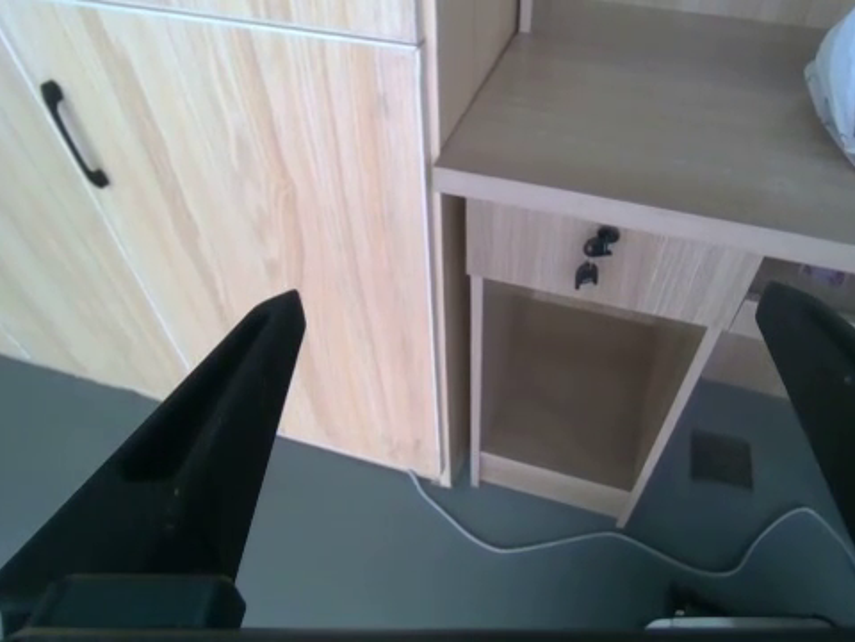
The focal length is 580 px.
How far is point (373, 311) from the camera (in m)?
0.724
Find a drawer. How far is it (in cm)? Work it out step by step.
Location: (677, 279)
Edges: (467, 236), (745, 292)
Apparent span = sqrt((745 - 467)^2 + (292 - 236)^2) = 284 px
True span ≈ 28.3 cm
Distance = focal length * true span / apparent span = 580 * 28.3 / 284 = 57.8 cm
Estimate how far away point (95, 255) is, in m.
0.830
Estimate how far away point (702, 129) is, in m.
0.601
